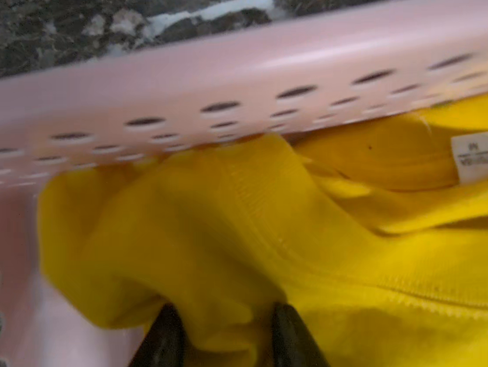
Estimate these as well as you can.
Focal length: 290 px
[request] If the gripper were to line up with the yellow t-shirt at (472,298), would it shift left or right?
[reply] right
